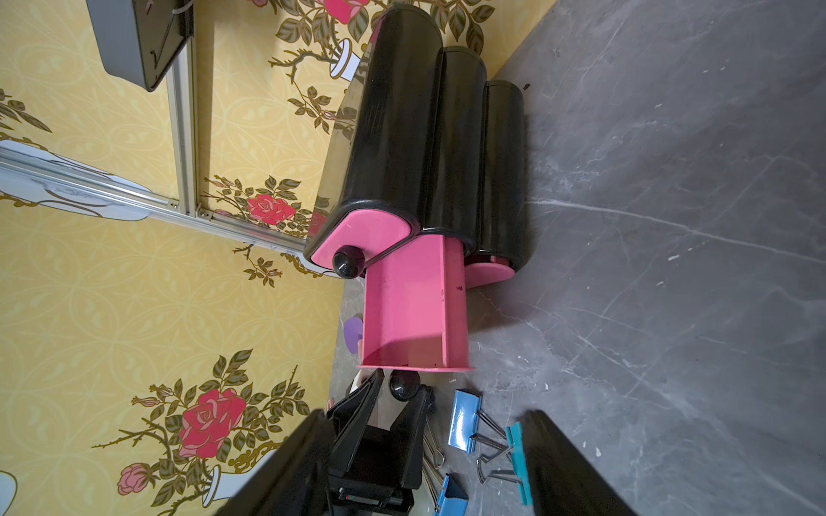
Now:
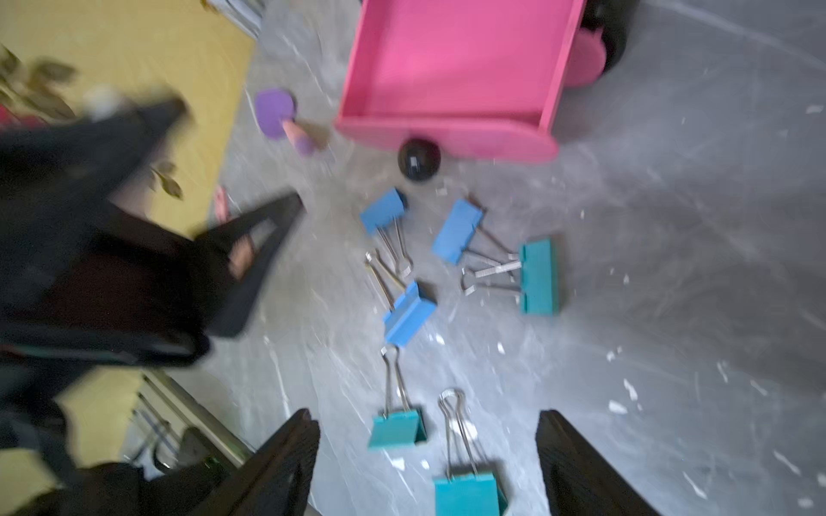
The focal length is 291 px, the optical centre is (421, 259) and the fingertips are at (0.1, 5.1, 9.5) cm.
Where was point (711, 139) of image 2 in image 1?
[613, 299]
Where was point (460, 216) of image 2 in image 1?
[463, 407]
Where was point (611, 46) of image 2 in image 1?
[508, 258]
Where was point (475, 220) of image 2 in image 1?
[475, 406]
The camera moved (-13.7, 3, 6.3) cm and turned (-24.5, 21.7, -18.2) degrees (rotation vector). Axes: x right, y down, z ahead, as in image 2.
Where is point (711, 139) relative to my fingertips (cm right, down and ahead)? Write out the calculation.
Same point in image 1: (613, 299)
Lens distortion: small
Corrected for the turn = (613, 299) rotated by (24.5, -21.7, 18.2) degrees = (482, 211)
Disparity in x = 482 − 711 = -229 px
Pixels from centre = 482 − 421 = 61 px
Depth = (focal length × move right − pixels from centre × move ahead) ÷ disparity = (291 × (-13.7) − 61 × 6.3) ÷ (-229) = (-3986.7 − 384.3) ÷ (-229) = -4371 ÷ (-229) = 19.1 cm
Right of the camera ≈ 19.1 cm
Down from the camera ≈ -7.4 cm
From the fingertips = (right, down, depth) − fingertips = (19.1, -7.4, 19.1) − (0.1, 5.1, 9.5) = (19.0, -12.5, 9.6) cm
Between the fingers? no
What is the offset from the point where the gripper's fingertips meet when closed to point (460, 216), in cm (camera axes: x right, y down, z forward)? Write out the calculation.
Same point in image 1: (463, 407)
Lens distortion: small
Corrected for the turn = (463, 407) rotated by (24.5, -21.7, 18.2) degrees = (326, 263)
Disparity in x = 326 − 460 = -134 px
Pixels from centre = 326 − 421 = -95 px
Depth = (focal length × move right − pixels from centre × move ahead) ÷ disparity = (291 × (-13.7) − (-95) × 6.3) ÷ (-134) = (-3986.7 − (-598.5)) ÷ (-134) = -3388.2 ÷ (-134) = 25.3 cm
Right of the camera ≈ 3.5 cm
Down from the camera ≈ -3.4 cm
From the fingertips = (right, down, depth) − fingertips = (3.5, -3.4, 25.3) − (0.1, 5.1, 9.5) = (3.4, -8.5, 15.8) cm
Between the fingers? no
